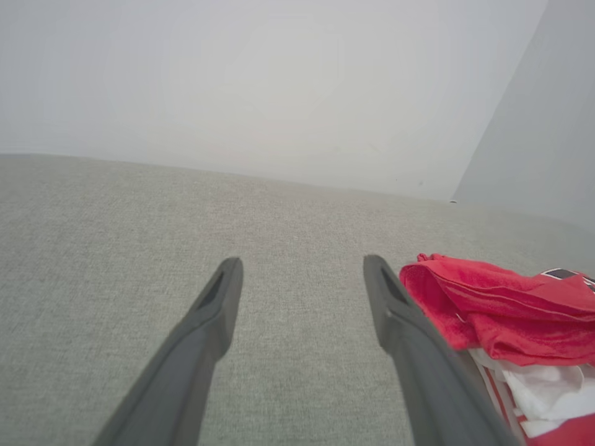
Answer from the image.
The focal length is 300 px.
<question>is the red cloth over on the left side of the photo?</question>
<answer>no, it's over on the right side.</answer>
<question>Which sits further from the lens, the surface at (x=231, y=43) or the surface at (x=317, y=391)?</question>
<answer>The surface at (x=231, y=43)</answer>
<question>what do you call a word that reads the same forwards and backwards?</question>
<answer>a palindrome</answer>
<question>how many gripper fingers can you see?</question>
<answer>there are two gripper fingers.</answer>
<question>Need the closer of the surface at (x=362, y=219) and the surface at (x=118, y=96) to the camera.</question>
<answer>The surface at (x=362, y=219)</answer>
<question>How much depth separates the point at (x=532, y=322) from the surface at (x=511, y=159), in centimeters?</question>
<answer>54.9 cm</answer>
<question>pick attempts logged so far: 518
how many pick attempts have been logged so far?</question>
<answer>518 pick attempts</answer>
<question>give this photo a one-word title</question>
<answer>fabric</answer>
